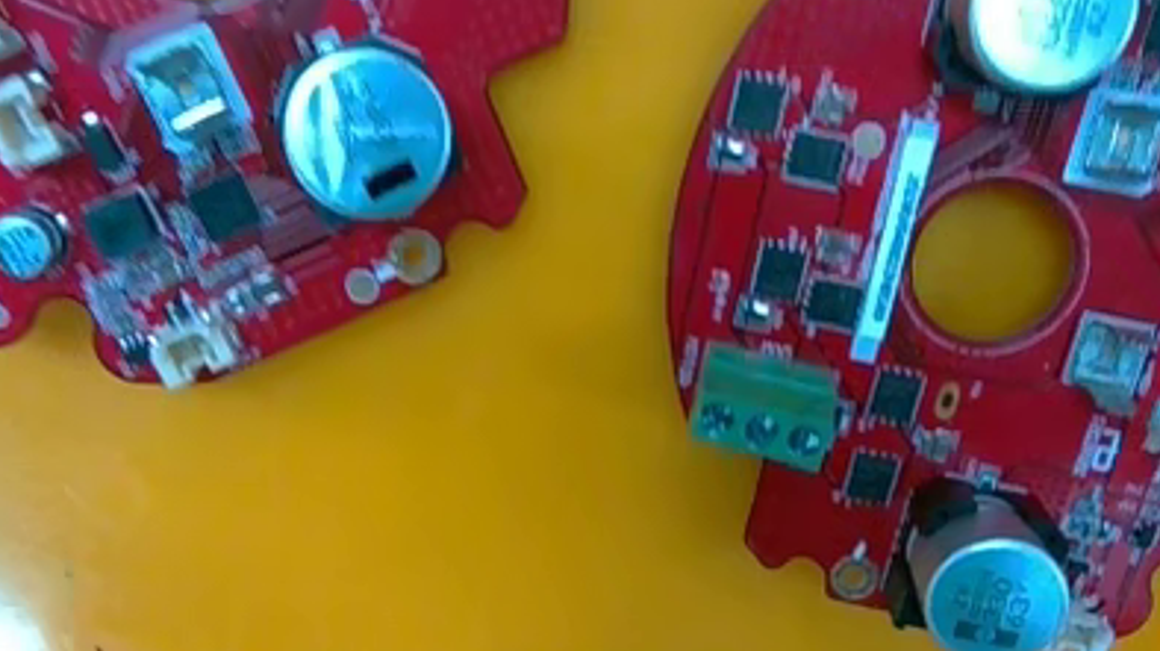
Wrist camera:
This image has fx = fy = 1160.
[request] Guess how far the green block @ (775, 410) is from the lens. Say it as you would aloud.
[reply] thirteen centimetres
